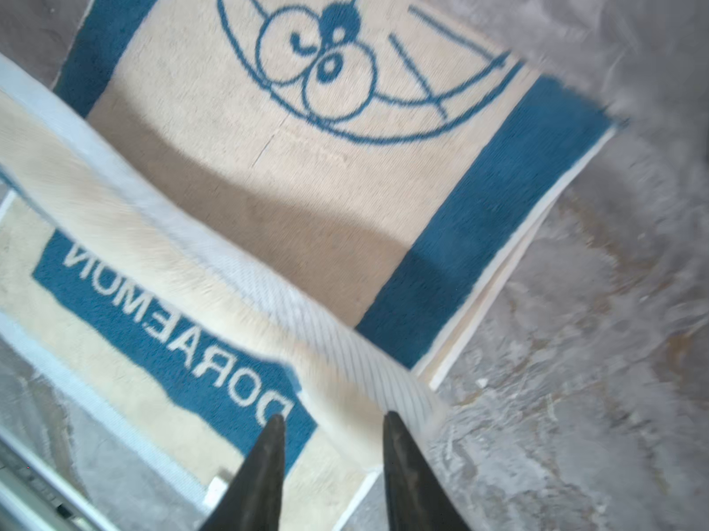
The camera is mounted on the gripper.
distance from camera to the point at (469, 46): 8.2 in
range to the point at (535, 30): 8.1 in
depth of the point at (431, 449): 8.3 in
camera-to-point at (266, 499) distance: 2.5 in
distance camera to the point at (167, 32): 8.6 in
